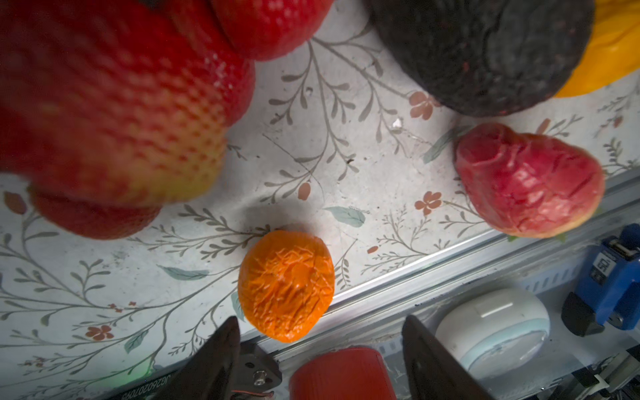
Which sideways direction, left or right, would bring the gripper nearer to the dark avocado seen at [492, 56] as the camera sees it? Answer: Right.
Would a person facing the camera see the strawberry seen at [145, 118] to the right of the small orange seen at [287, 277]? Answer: Yes.
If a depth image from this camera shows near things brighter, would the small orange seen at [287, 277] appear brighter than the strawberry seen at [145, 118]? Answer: No.
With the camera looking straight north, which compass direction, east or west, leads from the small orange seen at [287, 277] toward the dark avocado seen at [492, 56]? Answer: East.
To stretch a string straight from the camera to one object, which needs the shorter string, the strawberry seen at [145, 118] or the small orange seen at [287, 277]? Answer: The strawberry.
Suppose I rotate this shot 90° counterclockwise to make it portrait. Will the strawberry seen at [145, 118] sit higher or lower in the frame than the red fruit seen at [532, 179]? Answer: Lower.
